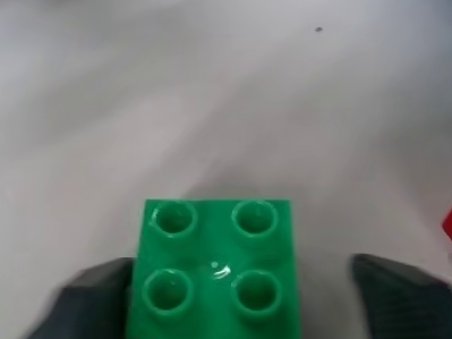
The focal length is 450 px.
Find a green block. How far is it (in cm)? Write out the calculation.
Pixel: (213, 280)
Edge pixels: (133, 285), (296, 285)
Size in the image = 296 − 133 = 163 px
True size ≈ 3.2 cm
Depth = focal length × true size ÷ size in the image = 450 × 3.2 ÷ 163 = 8.8 cm
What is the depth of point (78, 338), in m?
0.07
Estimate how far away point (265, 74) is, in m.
0.14
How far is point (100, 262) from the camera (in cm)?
10.7
